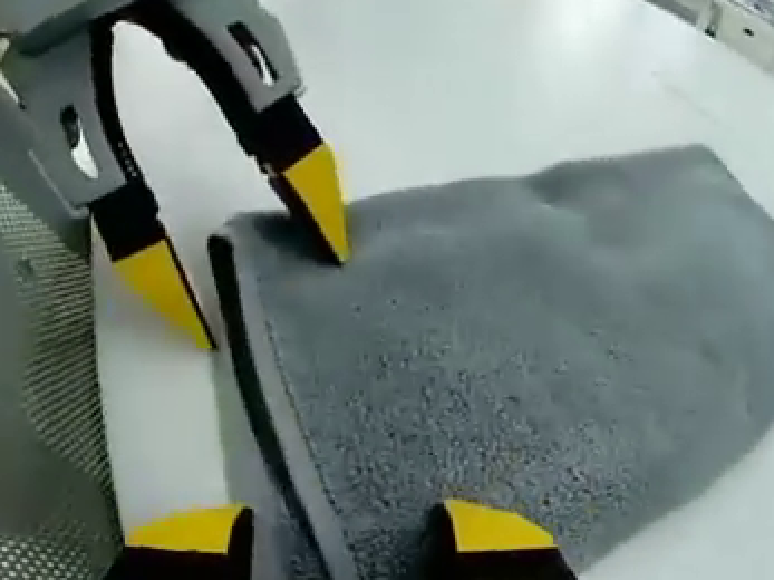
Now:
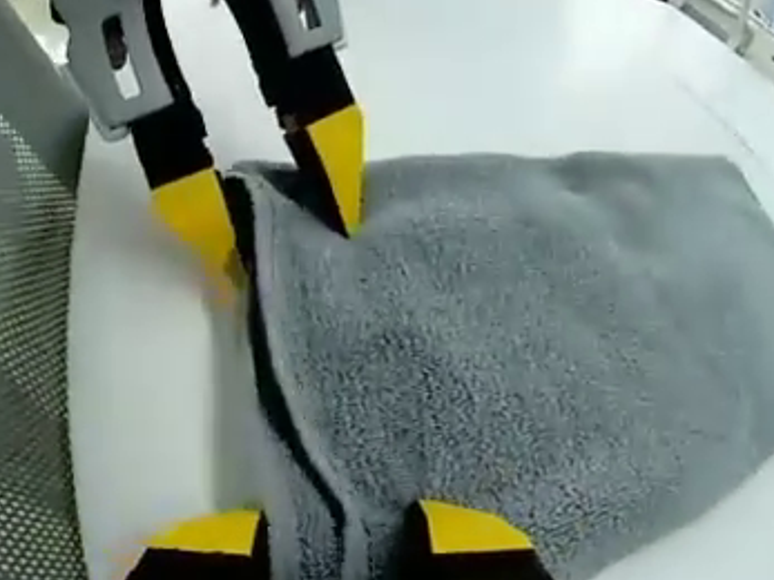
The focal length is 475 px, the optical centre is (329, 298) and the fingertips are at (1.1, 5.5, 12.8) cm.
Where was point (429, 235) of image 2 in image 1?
[418, 262]
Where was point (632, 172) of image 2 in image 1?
[612, 175]
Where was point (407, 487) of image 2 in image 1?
[419, 485]
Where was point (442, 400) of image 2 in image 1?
[440, 410]
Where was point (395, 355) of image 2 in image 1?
[394, 375]
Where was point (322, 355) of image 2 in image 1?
[323, 384]
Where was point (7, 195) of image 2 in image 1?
[26, 271]
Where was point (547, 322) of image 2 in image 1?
[536, 328]
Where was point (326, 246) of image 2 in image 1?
[318, 283]
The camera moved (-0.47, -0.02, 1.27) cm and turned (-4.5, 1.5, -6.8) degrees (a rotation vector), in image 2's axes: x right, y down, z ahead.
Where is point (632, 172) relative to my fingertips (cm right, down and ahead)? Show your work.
Same point in image 1: (612, 175)
Lens distortion: too large to triangulate
Depth by eye ≈ 20.8 cm
Right of the camera ≈ 16.1 cm
Down from the camera ≈ -6.7 cm
From the fingertips = (right, down, depth) - fingertips = (16.1, -6.7, 20.8) - (1.1, 5.5, 12.8) = (15.0, -12.2, 8.0) cm
Between the fingers? no
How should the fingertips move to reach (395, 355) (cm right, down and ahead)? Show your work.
Same point in image 1: (394, 375)
Lens distortion: small
Corrected for the turn = (394, 375) rotated by (4.5, -1.5, 6.8) degrees = (374, 343)
Shift in x = 374 - 395 = -21 px
Pixels from centre = 374 - 329 = 45 px
Depth = (focal length × move right - pixels from centre × move ahead) / shift = (475 × (-0.47) - 45 × 1.27) / (-21) = (-223.25 - 57.15) / (-21) = -280.4 / (-21) = 13.4 cm
Right of the camera = (x - centre x) × depth / focal length = (395 - 329) × 13.4 / 475 = 1.9 cm
Down from the camera = (y - centre y) × depth / focal length = (355 - 298) × 13.4 / 475 = 1.6 cm
From the fingertips = (right, down, depth) - fingertips = (1.9, 1.6, 13.4) - (1.1, 5.5, 12.8) = (0.8, -3.9, 0.6) cm
Between the fingers? no
